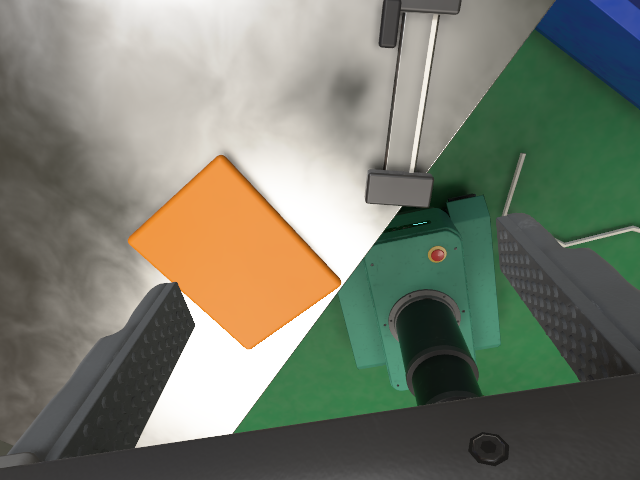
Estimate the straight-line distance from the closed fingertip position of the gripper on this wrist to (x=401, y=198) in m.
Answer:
0.26

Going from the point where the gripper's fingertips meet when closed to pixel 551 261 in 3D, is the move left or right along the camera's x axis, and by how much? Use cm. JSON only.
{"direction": "right", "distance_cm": 5.4}

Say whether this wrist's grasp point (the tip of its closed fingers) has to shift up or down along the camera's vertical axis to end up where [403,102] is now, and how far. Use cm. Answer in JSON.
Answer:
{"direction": "up", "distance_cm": 13.1}

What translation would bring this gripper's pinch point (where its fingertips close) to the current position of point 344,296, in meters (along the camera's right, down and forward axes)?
(0.069, 0.158, 1.156)

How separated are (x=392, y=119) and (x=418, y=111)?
23 millimetres

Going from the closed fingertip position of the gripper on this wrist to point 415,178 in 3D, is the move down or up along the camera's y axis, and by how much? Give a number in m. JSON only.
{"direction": "up", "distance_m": 0.067}

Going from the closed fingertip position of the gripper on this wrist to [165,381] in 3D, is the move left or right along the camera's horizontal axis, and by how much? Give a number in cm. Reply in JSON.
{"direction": "left", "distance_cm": 5.3}

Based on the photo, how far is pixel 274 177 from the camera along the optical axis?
0.41 metres

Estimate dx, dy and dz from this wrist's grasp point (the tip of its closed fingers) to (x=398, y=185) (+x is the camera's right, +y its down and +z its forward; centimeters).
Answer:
(6.6, -6.1, 23.9)

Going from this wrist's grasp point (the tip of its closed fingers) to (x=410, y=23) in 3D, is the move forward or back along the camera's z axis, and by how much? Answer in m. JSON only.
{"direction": "forward", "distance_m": 0.197}

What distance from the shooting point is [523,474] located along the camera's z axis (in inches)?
1.96

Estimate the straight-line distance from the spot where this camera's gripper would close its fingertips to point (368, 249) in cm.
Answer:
29.4

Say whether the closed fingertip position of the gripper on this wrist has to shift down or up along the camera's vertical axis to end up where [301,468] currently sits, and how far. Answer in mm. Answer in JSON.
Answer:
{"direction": "down", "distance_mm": 18}

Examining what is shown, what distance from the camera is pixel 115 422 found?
10.8 cm

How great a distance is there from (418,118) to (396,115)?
0.02m

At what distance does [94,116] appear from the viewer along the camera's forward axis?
397 mm

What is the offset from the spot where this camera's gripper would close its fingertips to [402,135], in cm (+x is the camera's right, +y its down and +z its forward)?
(6.8, -10.5, 23.4)

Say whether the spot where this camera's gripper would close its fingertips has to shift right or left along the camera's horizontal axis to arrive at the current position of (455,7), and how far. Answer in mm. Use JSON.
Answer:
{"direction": "right", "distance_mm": 99}

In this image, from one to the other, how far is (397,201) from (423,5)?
159 mm

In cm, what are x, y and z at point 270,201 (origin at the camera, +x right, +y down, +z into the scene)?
(-4.9, -3.8, 42.5)
